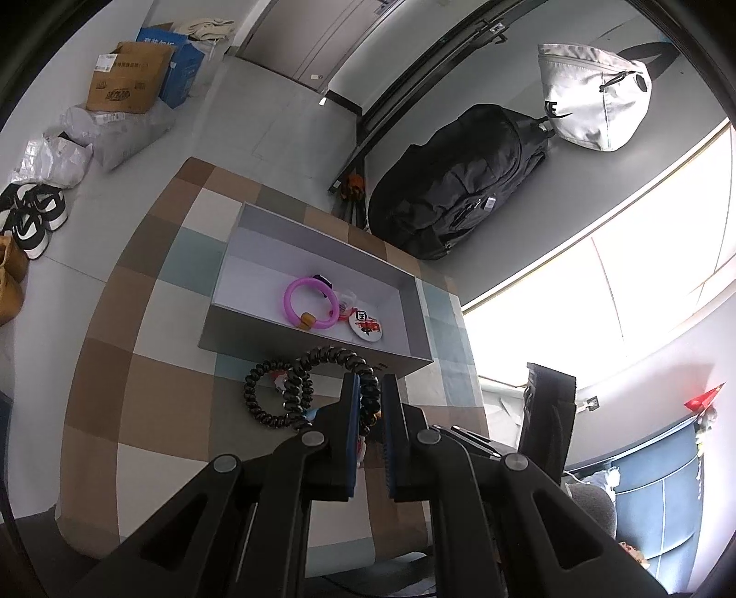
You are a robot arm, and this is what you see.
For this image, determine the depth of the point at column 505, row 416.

roughly 1217 millimeters

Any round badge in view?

yes

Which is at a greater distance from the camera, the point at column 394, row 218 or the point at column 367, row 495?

the point at column 394, row 218

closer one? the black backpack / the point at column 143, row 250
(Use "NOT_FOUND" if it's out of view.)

the point at column 143, row 250

